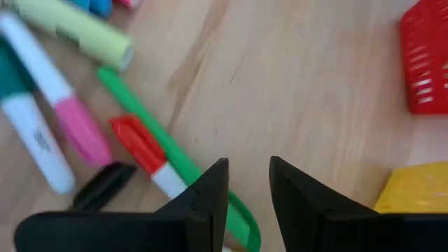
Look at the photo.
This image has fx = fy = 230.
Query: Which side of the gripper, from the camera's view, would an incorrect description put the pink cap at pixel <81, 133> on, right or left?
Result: Right
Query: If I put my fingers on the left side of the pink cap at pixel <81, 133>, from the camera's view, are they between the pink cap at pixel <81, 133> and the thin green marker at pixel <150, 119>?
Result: No
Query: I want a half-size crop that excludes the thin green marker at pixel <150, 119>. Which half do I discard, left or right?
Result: Left
